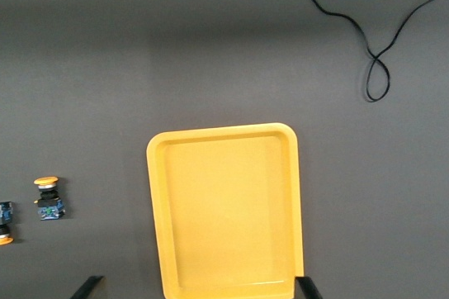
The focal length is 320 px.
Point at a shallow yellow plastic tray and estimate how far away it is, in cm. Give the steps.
Location: (224, 214)
Edge pixels: (154, 221), (300, 210)
Size in the image = √((300 − 154)² + (221 − 210)²) = 146 px
Physical size ≈ 26.5 cm
Distance = focal length × physical size / size in the image = 320 × 26.5 / 146 = 58.1 cm
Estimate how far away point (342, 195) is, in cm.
60.0
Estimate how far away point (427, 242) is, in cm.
61.1
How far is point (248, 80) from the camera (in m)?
0.57
